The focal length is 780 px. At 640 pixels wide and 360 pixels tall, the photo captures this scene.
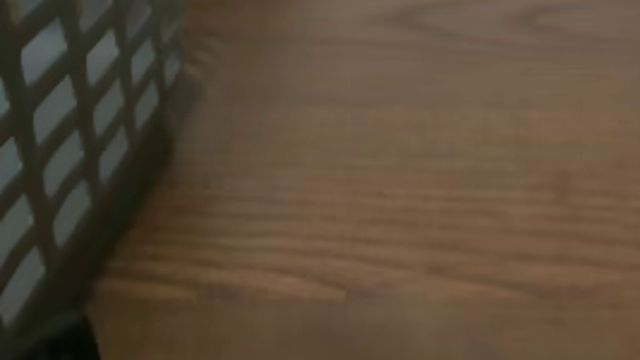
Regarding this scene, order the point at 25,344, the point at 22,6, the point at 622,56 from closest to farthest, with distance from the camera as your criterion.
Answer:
1. the point at 25,344
2. the point at 22,6
3. the point at 622,56

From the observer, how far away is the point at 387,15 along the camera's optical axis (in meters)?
0.521

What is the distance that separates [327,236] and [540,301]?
10.0cm

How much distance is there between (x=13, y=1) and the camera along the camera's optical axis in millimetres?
247

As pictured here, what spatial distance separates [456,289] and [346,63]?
0.634ft

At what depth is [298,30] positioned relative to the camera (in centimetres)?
51.5

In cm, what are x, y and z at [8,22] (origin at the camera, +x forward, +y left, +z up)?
(24.6, 9.0, 4.7)

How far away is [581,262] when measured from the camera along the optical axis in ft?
1.088

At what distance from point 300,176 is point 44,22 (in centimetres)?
16.1

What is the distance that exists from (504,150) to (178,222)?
0.162 metres

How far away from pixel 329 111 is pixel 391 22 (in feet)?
0.358

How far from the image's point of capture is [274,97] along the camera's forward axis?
45.5 centimetres

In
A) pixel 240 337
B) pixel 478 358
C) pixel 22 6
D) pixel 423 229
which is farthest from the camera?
pixel 423 229

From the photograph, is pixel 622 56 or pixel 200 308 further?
pixel 622 56

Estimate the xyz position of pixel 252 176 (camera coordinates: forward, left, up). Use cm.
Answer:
(40.1, 3.1, 0.3)

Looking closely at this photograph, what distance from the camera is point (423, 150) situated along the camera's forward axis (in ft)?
1.323

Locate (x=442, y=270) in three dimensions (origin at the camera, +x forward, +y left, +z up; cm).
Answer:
(33.8, -5.3, -3.8)

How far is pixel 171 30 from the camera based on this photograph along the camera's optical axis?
385 millimetres

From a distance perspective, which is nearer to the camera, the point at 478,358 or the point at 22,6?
the point at 22,6

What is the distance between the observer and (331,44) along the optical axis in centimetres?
49.7

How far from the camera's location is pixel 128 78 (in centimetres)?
34.3

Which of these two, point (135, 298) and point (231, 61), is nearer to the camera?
point (135, 298)

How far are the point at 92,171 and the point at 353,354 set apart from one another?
0.123 m
